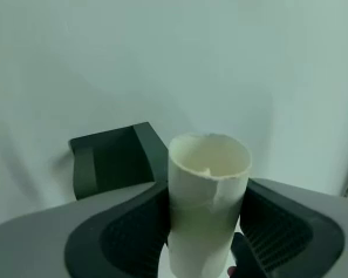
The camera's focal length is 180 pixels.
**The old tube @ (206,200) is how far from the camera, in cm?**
approximately 7.7 centimetres

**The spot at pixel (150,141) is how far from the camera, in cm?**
approximately 18.8 centimetres

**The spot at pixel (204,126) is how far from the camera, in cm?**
approximately 26.2 centimetres

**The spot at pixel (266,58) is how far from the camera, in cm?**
approximately 25.9 centimetres

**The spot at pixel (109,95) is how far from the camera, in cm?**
approximately 19.4 centimetres

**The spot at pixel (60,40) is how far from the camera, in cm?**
approximately 15.0 centimetres

